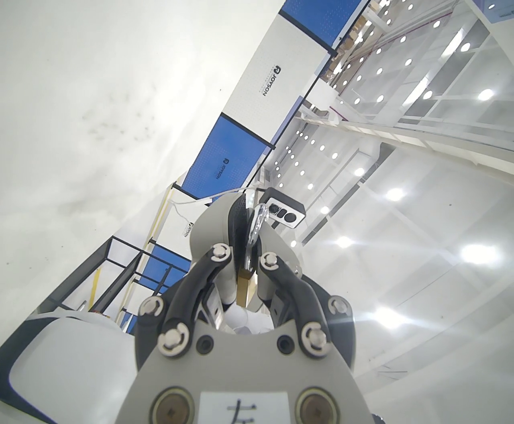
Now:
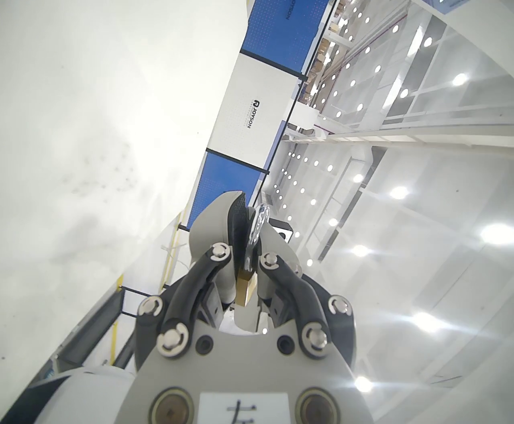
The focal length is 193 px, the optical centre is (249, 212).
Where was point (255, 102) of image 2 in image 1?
[276, 68]
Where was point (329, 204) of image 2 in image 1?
[325, 192]
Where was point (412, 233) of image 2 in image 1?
[396, 235]
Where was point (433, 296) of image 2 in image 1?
[400, 296]
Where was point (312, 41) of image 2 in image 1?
[350, 15]
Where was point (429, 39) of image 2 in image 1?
[468, 44]
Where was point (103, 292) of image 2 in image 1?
[101, 243]
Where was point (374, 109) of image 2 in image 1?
[394, 104]
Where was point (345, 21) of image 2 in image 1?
[387, 2]
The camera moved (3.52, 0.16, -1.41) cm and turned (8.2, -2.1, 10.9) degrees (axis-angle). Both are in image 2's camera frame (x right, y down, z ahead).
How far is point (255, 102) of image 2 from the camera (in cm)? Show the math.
In image 1: (276, 68)
Lens distortion: small
Corrected for the turn = (276, 68) rotated by (-8.2, 2.1, -10.9) degrees = (258, 104)
Parallax in x = 258 − 255 = 3 px, too small to triangulate
Depth by eye ≈ 270.9 cm
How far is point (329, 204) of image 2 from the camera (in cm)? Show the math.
In image 1: (325, 192)
Lens distortion: small
Corrected for the turn = (325, 192) rotated by (-8.2, 2.1, -10.9) degrees = (330, 205)
Parallax in x = 330 − 329 = 1 px, too small to triangulate
Depth by eye ≈ 1022.2 cm
